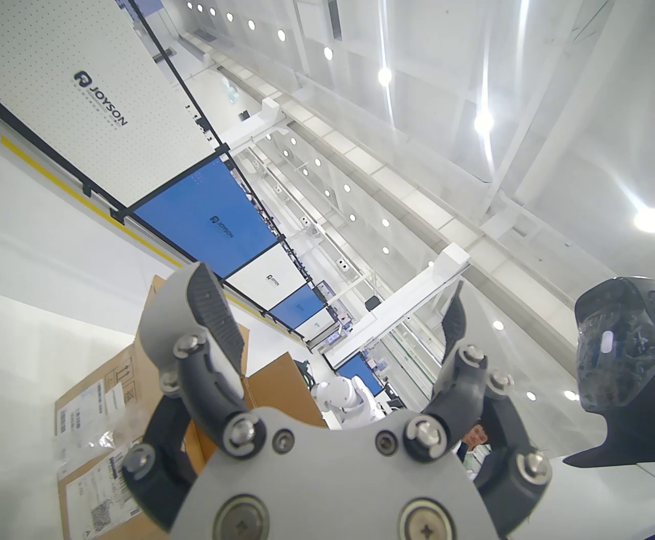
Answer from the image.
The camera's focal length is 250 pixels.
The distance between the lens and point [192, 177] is two hundred fifteen centimetres.
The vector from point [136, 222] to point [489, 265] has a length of five hundred sixty-six centimetres.
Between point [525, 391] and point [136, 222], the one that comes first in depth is point [136, 222].
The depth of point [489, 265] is four hundred ninety centimetres.
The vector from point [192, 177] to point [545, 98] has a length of four hundred sixty centimetres.
